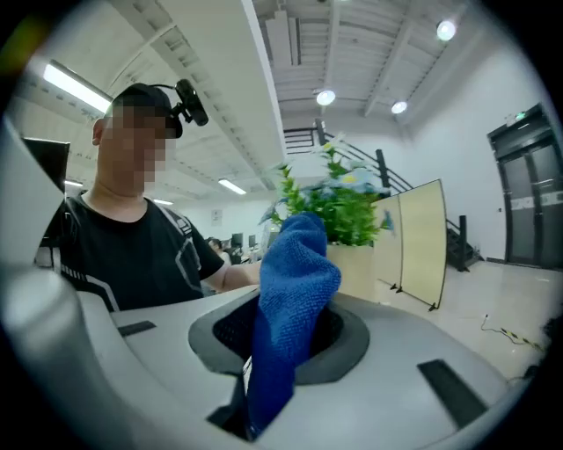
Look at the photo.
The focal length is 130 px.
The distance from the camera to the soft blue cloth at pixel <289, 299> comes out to seven centimetres.
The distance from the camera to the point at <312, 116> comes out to three hundred ninety-five centimetres.
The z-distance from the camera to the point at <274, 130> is one hundred fifty-six centimetres.
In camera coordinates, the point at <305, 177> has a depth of three hundred twenty centimetres.
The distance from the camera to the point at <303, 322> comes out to six centimetres.
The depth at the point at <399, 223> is two hundred twelve centimetres.
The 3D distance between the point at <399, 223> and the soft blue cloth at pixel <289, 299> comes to three hundred twelve centimetres.
